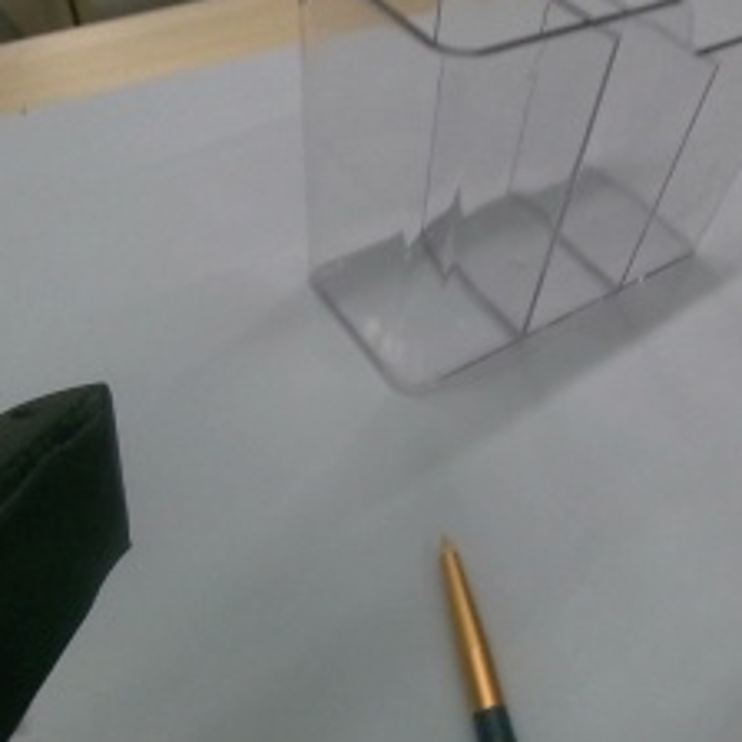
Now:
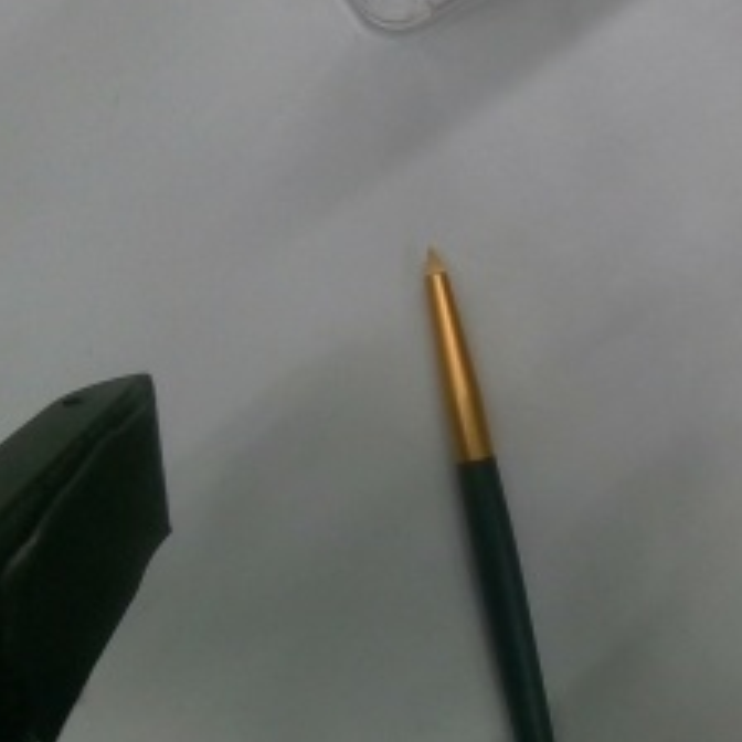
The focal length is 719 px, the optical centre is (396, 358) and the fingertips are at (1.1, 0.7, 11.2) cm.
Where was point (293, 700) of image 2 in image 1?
out of view
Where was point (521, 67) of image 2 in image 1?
[508, 415]
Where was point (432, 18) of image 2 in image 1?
[442, 384]
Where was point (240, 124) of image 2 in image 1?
[296, 451]
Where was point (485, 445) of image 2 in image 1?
[496, 695]
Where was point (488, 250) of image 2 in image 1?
[491, 540]
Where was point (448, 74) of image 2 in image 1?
[454, 419]
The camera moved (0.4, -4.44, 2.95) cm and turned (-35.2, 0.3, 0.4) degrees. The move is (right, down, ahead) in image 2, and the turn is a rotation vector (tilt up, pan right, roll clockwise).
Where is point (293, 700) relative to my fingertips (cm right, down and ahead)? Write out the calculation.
In image 1: out of view, so can't triangulate
Estimated depth: about 13.0 cm
Right of the camera = (x - centre x) * depth / focal length = (293 - 396) * 13.0 / 719 = -1.9 cm
Down from the camera = (y - centre y) * depth / focal length = (700 - 358) * 13.0 / 719 = 6.2 cm
From the fingertips = (right, down, depth) - fingertips = (-1.9, 6.2, 13.0) - (1.1, 0.7, 11.2) = (-3.0, 5.5, 1.8) cm
If I closed now, would that point be between the fingertips? no
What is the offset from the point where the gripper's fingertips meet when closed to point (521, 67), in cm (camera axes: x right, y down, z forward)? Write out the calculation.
In image 1: (508, 415)
Lens distortion: small
Corrected for the turn = (508, 415) rotated by (35.2, -0.3, -0.4) degrees = (520, -69)
Parallax in y = -69 - 67 = -136 px
Pixels from centre = -69 - 358 = -427 px
Depth = (focal length * move down - pixels from centre * move ahead) / parallax = (719 * (-4.44) - (-427) * 2.95) / (-136) = (-3192.36 - (-1259.65)) / (-136) = -1932.71 / (-136) = 14.2 cm
Right of the camera = (x - centre x) * depth / focal length = (521 - 396) * 14.2 / 719 = 2.5 cm
Down from the camera = (y - centre y) * depth / focal length = (67 - 358) * 14.2 / 719 = -5.7 cm
From the fingertips = (right, down, depth) - fingertips = (2.5, -5.7, 14.2) - (1.1, 0.7, 11.2) = (1.4, -6.4, 3.0) cm
If I closed now, would that point be between the fingertips? no
